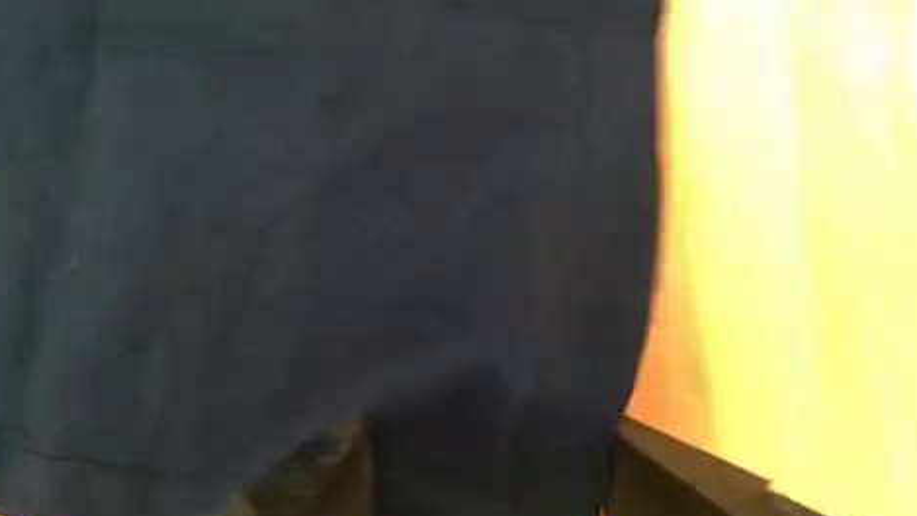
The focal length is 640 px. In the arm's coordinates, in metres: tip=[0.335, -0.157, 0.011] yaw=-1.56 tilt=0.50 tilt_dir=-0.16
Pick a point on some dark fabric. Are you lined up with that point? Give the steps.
Dark fabric: pixel (208, 217)
Going straight down, the gripper lands at: (469, 451)
Offset right in the picture ≈ -0.051 m
Offset up in the picture ≈ 0.046 m
Picture right, in the arm's axes = (cos(yaw), sin(yaw)) = (cos(-1.56), sin(-1.56)) = (0.011, -1.000)
Picture up, in the arm's axes = (-sin(yaw), cos(yaw)) = (1.000, 0.011)
Move = offset right × picture right + offset up × picture up = -0.051 × (0.011, -1.000) + 0.046 × (1.000, 0.011) = (0.045, 0.052) m
Target = tip + move = (0.335, -0.157) + (0.045, 0.052) = (0.380, -0.105) m
Distance to move = √(0.045² + 0.052²) = 0.069 m
Lined up (within 0.02 m)? 0.069 ≥ 0.02, so no
